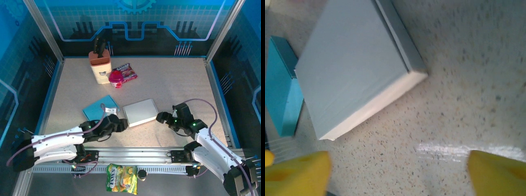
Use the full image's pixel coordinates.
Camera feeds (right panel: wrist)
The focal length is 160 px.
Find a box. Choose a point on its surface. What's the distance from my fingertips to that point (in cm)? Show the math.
Where the fingertips would meet: pixel (398, 159), depth ≈ 9.3 cm
Box: pixel (351, 69), depth ≈ 16.9 cm
Forward = object depth - fingertip depth = 16.9 - 9.3 = 7.6 cm
Right of the fingertips ≈ -4.9 cm
Down from the fingertips ≈ -6.6 cm
Total distance = √(forward² + right² + down²) = √(7.6² + (-4.9)² + (-6.6)²) = 11.2 cm
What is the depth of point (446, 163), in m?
0.149
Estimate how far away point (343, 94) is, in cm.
18.3
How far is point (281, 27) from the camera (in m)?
0.362
